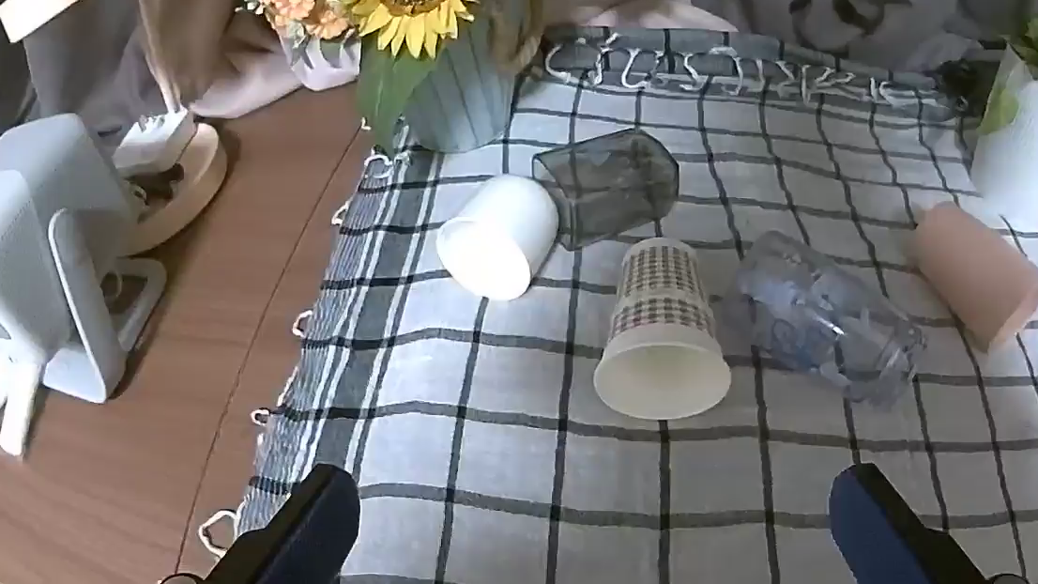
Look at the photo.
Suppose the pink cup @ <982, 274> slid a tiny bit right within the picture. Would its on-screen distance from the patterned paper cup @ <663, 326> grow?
yes

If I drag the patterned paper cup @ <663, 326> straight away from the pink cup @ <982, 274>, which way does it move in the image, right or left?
left

